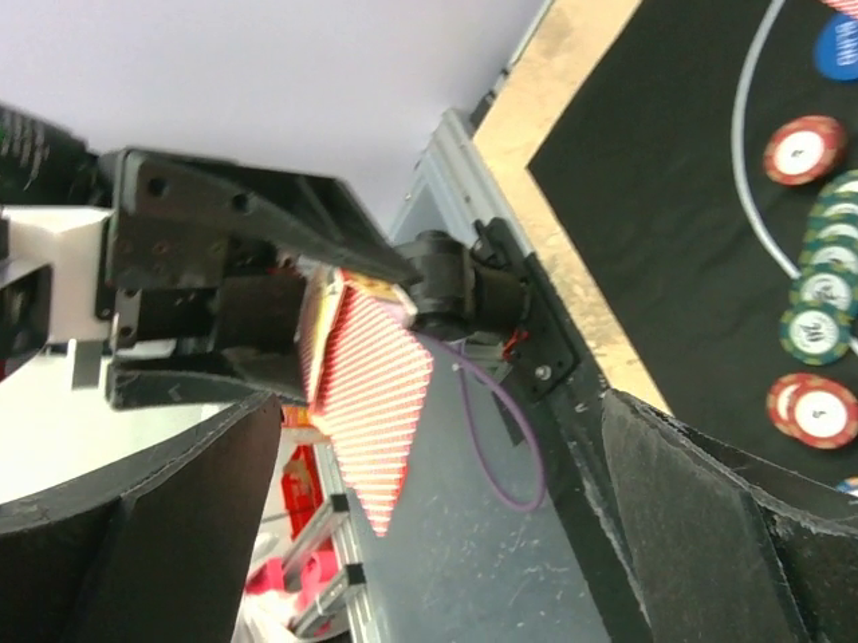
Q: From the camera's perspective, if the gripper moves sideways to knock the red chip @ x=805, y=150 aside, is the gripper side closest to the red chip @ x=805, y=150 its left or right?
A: Right.
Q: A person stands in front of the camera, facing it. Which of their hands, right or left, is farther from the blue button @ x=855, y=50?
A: Right.
